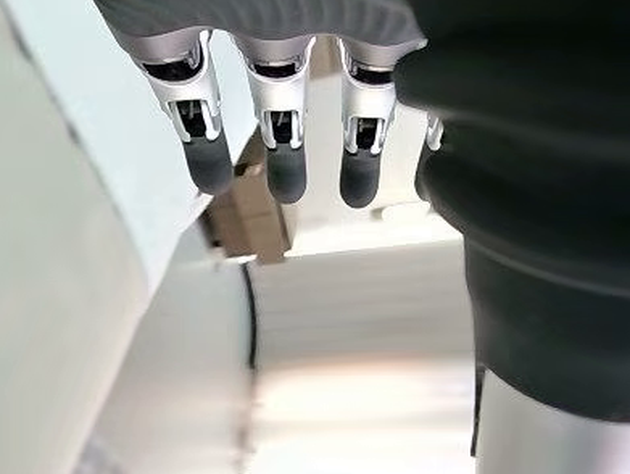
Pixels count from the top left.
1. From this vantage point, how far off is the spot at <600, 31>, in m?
The spot at <600, 31> sits about 0.05 m away.
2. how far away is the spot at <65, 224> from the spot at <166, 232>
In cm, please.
25 cm
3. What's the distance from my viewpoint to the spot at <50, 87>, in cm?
It's roughly 52 cm from the lens.
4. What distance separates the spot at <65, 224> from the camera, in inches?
20 in.
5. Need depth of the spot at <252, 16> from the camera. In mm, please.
Approximately 85 mm.
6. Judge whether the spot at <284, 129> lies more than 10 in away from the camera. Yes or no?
no
